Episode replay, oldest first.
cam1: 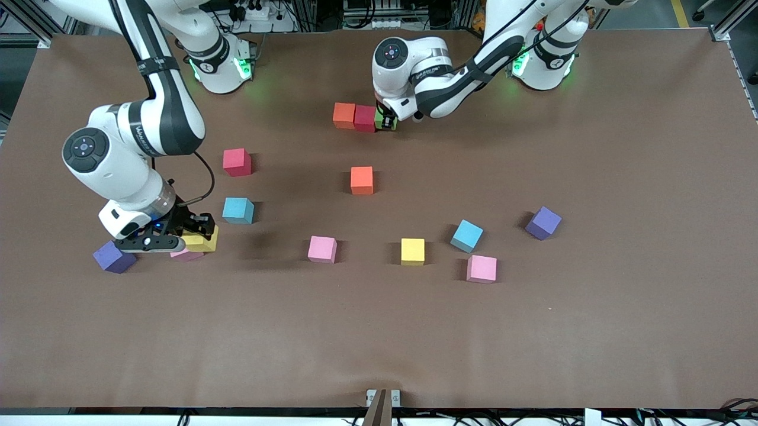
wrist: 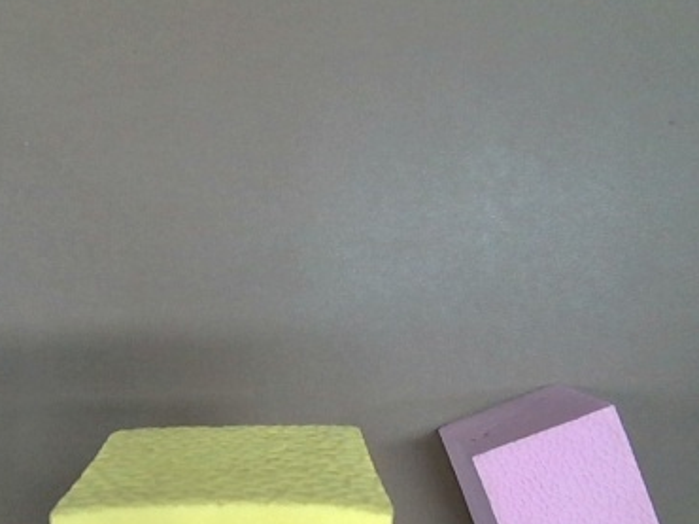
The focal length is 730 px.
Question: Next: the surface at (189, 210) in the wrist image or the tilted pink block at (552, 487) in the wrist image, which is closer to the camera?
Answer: The tilted pink block at (552, 487) in the wrist image.

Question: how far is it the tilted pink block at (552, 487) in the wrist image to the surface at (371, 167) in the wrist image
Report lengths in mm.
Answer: Straight line: 162 mm.

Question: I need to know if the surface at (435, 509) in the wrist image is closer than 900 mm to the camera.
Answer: Yes

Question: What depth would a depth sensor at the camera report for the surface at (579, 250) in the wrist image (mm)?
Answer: Its depth is about 358 mm.

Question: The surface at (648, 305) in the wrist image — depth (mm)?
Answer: It's roughly 359 mm from the lens.

